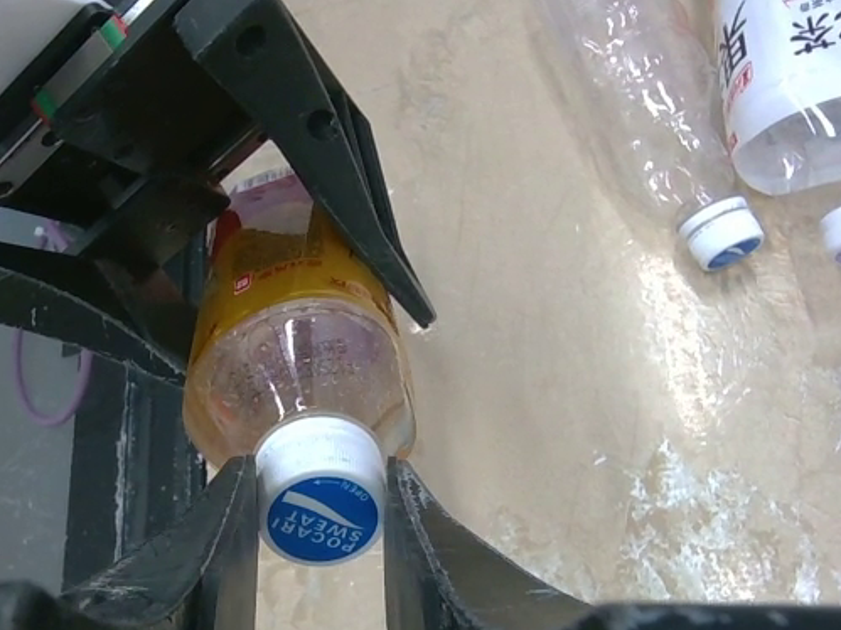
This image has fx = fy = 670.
In pixel coordinates, is x of the white cap @ (x=322, y=485) minus x of the bottle @ (x=637, y=73) negative or positive? Negative
If the white cap @ (x=322, y=485) drifted to the left in the image, would it gain clearance from the bottle @ (x=637, y=73)? Yes
If they were exactly equal in size, which would fill more of the frame: the white cap @ (x=322, y=485) or the bottle @ (x=637, y=73)? The white cap
If you slide a sheet of paper down over the printed photo from its top edge, which of the bottle @ (x=637, y=73) or the white cap @ (x=322, y=485) gets hidden first? The bottle
Suppose a depth sensor's output is colored so far things are bright and near things are dark. Which of the bottle @ (x=637, y=73) or the white cap @ (x=322, y=485) shows up brighter? The bottle
